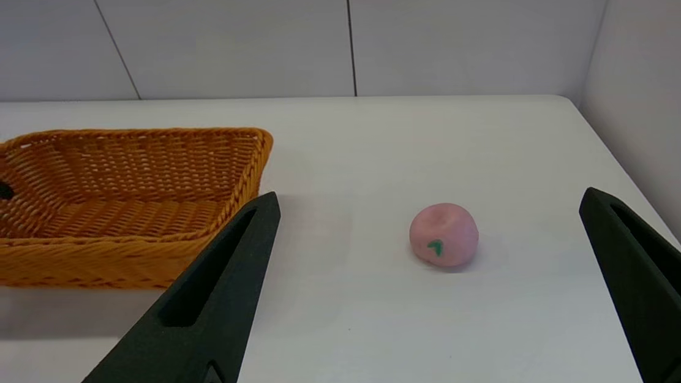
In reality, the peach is 63 mm wide.
